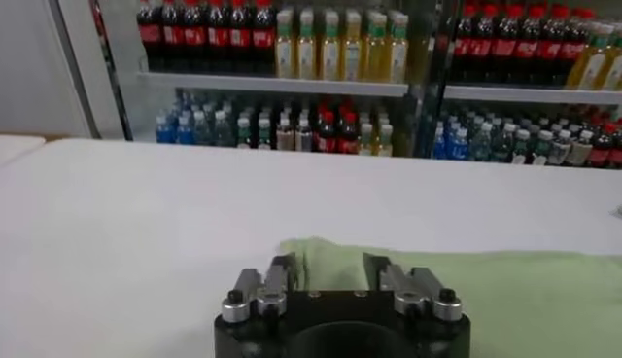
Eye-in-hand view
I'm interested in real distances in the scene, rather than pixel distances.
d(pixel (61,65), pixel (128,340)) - 2.00 m
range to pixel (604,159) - 1.14 m
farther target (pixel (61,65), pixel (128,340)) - pixel (61,65)
